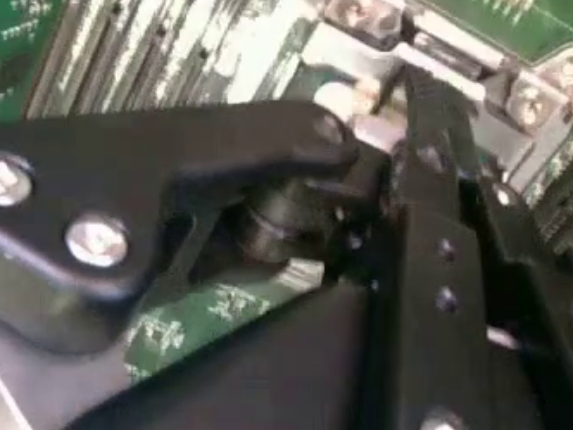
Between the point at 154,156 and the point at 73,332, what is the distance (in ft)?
0.083

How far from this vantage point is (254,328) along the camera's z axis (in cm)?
7.7

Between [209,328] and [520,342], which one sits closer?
[520,342]

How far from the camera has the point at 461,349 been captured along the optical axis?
0.247 feet

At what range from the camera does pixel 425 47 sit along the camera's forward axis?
146 mm

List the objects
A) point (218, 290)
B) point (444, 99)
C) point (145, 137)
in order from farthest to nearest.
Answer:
point (218, 290) > point (444, 99) > point (145, 137)

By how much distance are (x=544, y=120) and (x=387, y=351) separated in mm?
102

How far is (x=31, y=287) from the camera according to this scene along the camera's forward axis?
0.068 m

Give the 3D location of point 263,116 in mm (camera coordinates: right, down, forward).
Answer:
(-3, -15, 105)

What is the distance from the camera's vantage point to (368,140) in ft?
0.418

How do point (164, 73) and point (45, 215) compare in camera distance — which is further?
point (164, 73)

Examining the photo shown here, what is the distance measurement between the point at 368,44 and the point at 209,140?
67 mm

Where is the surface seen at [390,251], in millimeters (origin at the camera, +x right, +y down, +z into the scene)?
(14, 5, 89)

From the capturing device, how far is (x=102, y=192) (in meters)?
0.078

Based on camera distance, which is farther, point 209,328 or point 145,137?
point 209,328

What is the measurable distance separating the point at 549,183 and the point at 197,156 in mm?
109

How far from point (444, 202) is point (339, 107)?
0.051 meters

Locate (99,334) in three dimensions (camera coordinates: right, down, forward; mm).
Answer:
(-18, 12, 72)

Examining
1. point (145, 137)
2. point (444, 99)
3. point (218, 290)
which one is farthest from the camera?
point (218, 290)

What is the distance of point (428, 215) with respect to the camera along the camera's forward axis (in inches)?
3.81

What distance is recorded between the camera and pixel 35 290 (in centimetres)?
6.8

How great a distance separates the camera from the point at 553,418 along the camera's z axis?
0.078 metres
